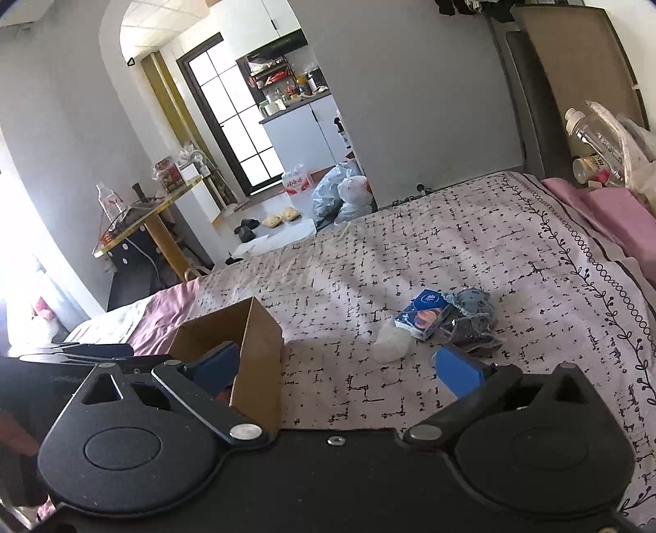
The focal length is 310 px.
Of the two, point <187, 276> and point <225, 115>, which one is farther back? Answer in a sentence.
Between point <187, 276> and point <225, 115>, the object deeper in the scene is point <225, 115>.
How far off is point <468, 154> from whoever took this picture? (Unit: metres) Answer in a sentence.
The camera sees point <468, 154> at a depth of 1.46 m.
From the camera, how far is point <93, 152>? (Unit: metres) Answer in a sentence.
The distance between the lens and point <93, 152> is 1.46 m.
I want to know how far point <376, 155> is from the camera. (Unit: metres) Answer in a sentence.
Point <376, 155> lies at roughly 1.52 m from the camera.
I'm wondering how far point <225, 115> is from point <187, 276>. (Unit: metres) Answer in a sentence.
The actual distance between point <187, 276> and point <225, 115> is close to 2.50 m.
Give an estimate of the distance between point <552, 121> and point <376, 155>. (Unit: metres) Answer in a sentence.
The vector from point <552, 121> to point <376, 155> has a length of 1.07 m.
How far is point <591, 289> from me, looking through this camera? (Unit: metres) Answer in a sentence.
Point <591, 289> appears at a camera distance of 0.29 m.
